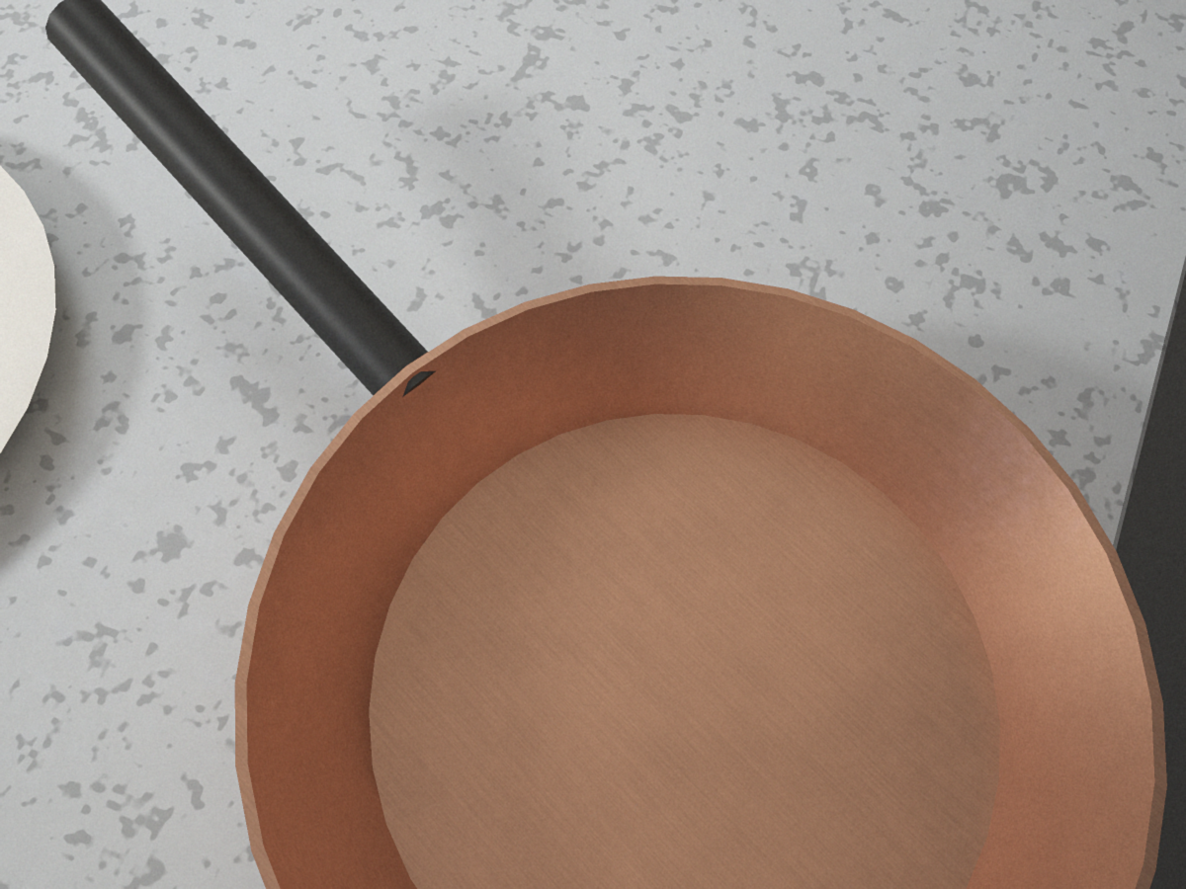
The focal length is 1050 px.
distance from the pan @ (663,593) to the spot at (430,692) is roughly 77 mm
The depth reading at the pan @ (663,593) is 325 mm.
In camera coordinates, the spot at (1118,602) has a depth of 284 mm.
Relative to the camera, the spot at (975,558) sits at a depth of 322 mm.
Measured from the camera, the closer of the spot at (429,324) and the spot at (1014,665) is the spot at (1014,665).
